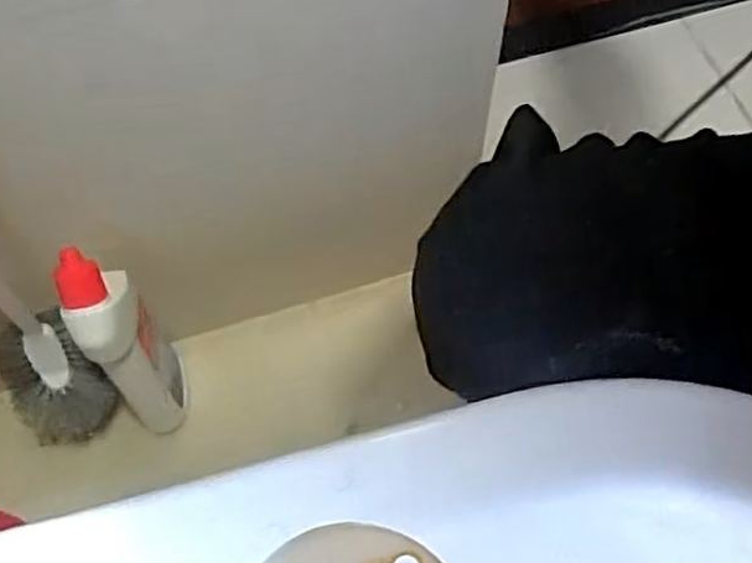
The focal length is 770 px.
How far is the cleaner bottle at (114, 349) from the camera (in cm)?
63.4
